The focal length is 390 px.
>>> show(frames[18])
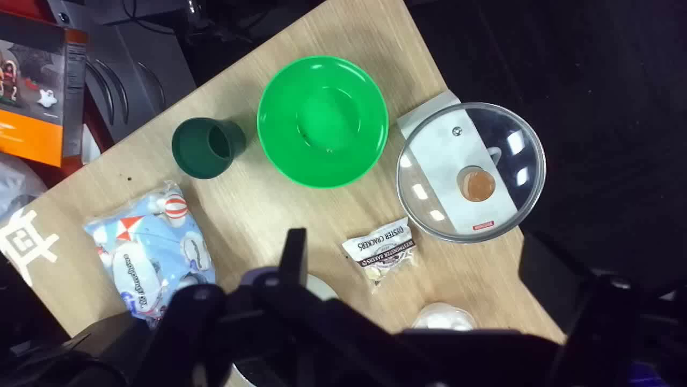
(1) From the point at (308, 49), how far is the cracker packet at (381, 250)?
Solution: As the crow flies, the point at (308, 49) to the cracker packet at (381, 250) is 29.0 centimetres.
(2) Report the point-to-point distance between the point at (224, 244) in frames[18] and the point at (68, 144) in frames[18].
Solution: A straight line from the point at (224, 244) in frames[18] to the point at (68, 144) in frames[18] would be 35.7 centimetres long.
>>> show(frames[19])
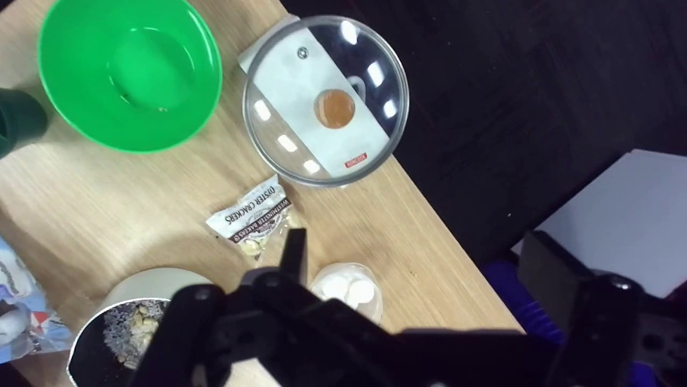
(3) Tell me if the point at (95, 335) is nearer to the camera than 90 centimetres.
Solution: yes
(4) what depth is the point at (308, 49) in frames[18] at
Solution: In camera coordinates, the point at (308, 49) in frames[18] has a depth of 51.3 centimetres.
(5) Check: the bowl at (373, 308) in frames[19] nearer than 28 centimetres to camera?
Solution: no
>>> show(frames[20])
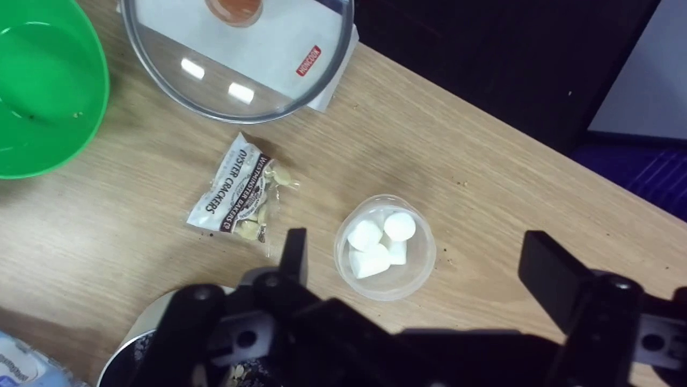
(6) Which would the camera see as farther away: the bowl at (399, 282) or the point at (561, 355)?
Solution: Of the pair the bowl at (399, 282) and the point at (561, 355), the one farther out is the bowl at (399, 282).
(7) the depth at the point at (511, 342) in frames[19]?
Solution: The depth at the point at (511, 342) in frames[19] is 9.3 centimetres.
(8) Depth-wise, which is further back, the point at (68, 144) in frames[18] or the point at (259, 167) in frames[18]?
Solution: Of the point at (68, 144) in frames[18] and the point at (259, 167) in frames[18], the more distant from the viewpoint is the point at (68, 144) in frames[18].
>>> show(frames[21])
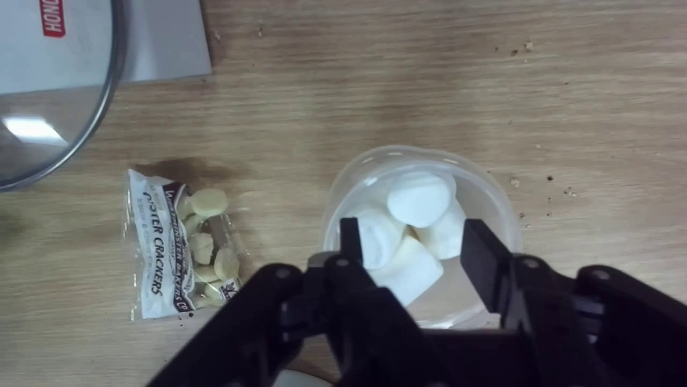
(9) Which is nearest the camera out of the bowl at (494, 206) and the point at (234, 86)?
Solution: Checking the bowl at (494, 206) against the point at (234, 86), the one with less depth is the bowl at (494, 206).
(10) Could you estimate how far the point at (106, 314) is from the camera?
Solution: Along the camera's viewing axis, the point at (106, 314) is 27.8 centimetres out.
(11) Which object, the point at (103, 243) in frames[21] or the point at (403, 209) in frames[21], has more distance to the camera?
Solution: Comparing how far the point at (103, 243) in frames[21] and the point at (403, 209) in frames[21] are from the camera, the farther is the point at (103, 243) in frames[21].
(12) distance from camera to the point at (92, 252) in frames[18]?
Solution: The point at (92, 252) in frames[18] lies at roughly 62.6 centimetres from the camera.
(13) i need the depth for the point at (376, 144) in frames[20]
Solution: In camera coordinates, the point at (376, 144) in frames[20] has a depth of 39.9 centimetres.
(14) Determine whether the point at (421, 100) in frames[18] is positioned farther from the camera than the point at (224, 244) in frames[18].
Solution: no
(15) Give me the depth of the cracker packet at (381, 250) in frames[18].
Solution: Measured from the camera, the cracker packet at (381, 250) in frames[18] is 56.0 centimetres away.
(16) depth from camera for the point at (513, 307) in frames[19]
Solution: In camera coordinates, the point at (513, 307) in frames[19] has a depth of 108.4 centimetres.
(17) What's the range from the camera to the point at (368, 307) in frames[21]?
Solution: The z-distance from the camera to the point at (368, 307) in frames[21] is 9.5 centimetres.
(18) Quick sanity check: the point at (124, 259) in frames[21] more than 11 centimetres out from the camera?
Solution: yes
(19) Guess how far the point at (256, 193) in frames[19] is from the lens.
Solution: Seen from the camera, the point at (256, 193) in frames[19] lies at a depth of 47.4 centimetres.
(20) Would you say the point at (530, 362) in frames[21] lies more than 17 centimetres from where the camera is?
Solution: no
